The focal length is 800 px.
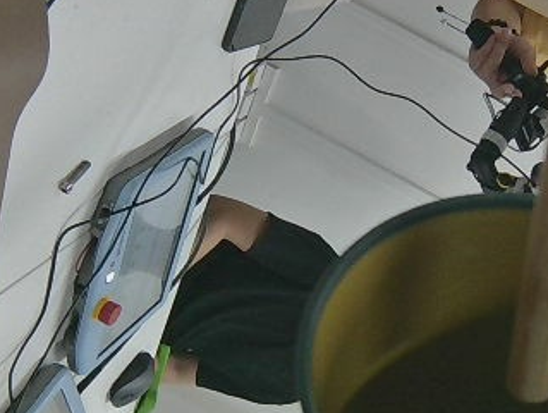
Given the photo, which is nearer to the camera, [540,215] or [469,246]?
[540,215]

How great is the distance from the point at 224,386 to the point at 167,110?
110.3 centimetres

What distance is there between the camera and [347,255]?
145 millimetres

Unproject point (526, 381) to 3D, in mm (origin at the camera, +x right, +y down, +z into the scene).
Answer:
(47, 33, 144)

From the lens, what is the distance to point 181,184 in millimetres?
1038

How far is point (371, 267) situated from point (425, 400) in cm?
5.2

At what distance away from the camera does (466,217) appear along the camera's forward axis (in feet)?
0.495

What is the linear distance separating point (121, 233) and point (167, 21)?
0.764ft

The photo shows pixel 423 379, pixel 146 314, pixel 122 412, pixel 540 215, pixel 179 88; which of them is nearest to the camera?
pixel 540 215

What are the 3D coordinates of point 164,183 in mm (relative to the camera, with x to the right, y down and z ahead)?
(-128, -26, 970)

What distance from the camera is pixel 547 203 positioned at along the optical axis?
0.408 ft

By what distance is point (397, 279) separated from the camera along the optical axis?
0.516 ft

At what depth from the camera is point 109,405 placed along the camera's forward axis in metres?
1.346

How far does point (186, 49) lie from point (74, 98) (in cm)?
21.2

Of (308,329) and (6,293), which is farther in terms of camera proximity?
(6,293)

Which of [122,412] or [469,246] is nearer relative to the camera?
[469,246]

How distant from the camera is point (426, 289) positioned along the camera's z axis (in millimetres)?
162

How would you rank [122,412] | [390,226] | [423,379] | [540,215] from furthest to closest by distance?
[122,412] → [423,379] → [390,226] → [540,215]

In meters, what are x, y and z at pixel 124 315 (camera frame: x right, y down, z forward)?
(-0.195, 0.144, 1.074)

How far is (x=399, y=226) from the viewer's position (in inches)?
5.81

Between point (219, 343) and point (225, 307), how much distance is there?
13.5cm

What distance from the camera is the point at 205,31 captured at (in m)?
0.947

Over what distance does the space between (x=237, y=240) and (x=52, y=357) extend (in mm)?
721
